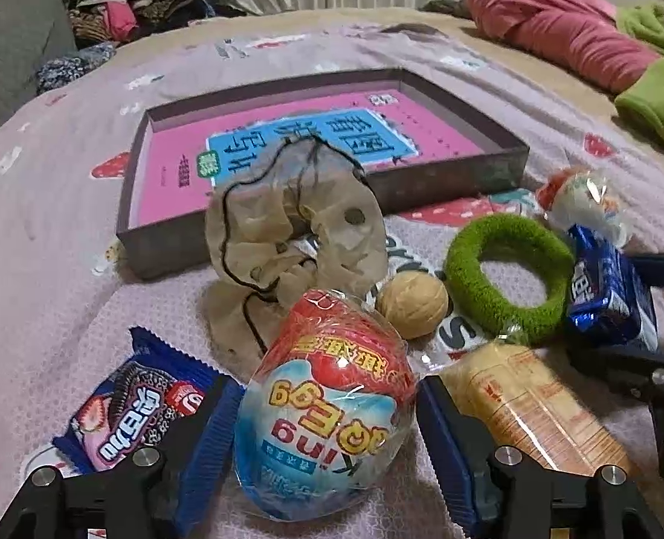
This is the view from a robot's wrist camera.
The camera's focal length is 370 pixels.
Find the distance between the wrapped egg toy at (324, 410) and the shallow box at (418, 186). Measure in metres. 0.188 metres.
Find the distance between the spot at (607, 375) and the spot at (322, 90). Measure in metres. 0.395 metres.
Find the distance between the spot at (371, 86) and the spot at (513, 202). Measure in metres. 0.248 metres.
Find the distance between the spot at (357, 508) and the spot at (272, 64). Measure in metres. 0.561 metres.
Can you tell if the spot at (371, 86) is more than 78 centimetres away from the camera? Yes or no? No.
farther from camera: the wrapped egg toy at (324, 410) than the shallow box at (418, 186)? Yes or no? No.
